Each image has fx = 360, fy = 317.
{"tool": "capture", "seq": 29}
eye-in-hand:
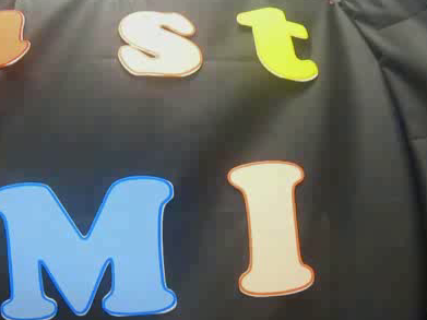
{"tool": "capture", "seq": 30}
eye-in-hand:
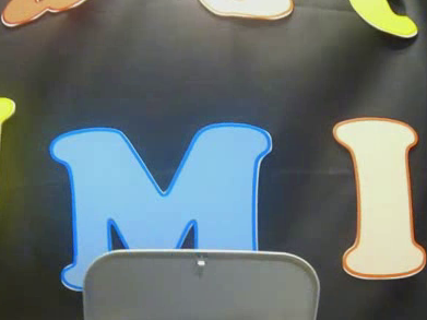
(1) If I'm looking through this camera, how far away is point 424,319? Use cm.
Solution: Point 424,319 sits about 49.8 cm away.
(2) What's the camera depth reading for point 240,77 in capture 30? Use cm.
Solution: Depth: 59.1 cm.
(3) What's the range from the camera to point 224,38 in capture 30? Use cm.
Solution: Point 224,38 in capture 30 sits about 60.9 cm away.
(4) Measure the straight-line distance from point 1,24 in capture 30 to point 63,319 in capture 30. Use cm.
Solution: Roughly 68.4 cm.
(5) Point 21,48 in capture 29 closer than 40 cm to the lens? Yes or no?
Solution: No.
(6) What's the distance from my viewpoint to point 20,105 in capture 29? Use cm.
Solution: Estimated at 63.9 cm.
